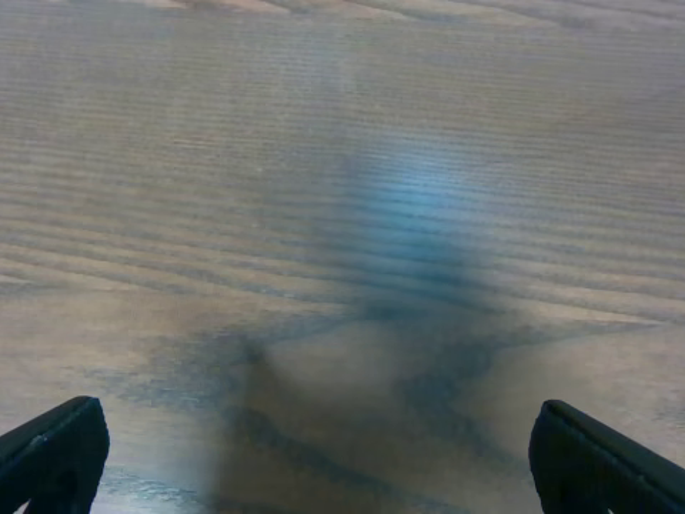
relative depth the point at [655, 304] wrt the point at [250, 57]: -5.0 centimeters
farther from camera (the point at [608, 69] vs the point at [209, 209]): the point at [608, 69]
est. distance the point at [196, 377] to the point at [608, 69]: 26.9 centimeters
